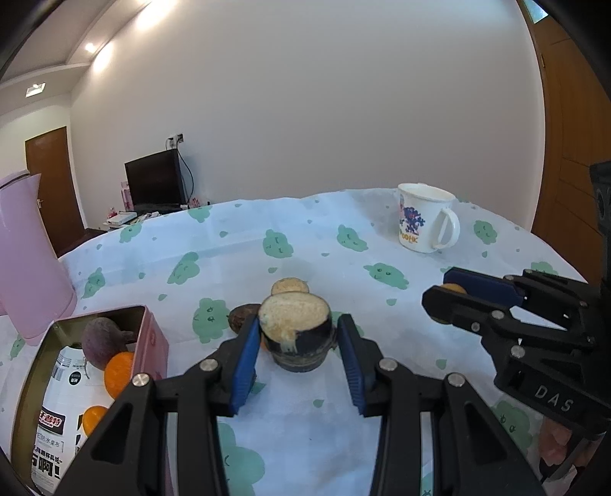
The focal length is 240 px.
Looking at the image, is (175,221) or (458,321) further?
(175,221)

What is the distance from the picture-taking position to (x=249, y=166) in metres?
1.425

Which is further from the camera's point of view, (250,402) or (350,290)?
(350,290)

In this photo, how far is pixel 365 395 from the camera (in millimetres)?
66

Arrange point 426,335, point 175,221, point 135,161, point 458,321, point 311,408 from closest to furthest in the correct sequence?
point 458,321, point 311,408, point 426,335, point 175,221, point 135,161

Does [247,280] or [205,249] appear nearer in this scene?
[247,280]

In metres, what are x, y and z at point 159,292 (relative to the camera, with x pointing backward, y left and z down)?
(-0.261, 0.193, 0.056)

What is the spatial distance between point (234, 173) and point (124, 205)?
1.624 m

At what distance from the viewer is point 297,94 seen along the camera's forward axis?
3.736ft

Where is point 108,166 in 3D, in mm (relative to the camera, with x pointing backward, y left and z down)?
(-1871, 2273, -1002)

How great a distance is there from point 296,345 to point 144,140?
2310 mm

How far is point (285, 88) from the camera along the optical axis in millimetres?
1139

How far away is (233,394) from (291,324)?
0.046 meters

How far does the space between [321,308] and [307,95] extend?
53.34 inches

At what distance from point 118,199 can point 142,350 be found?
9.290ft

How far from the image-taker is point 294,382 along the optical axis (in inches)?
6.29

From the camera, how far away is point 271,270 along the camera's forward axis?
12.06 inches

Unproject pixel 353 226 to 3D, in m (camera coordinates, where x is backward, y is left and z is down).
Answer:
(-0.402, -0.083, -0.038)

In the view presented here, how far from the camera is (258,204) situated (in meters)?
0.388

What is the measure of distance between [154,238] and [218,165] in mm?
1337

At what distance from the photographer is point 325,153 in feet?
4.112

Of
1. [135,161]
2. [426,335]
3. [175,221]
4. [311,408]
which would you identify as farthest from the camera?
[135,161]

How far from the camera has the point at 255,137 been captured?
4.355 feet
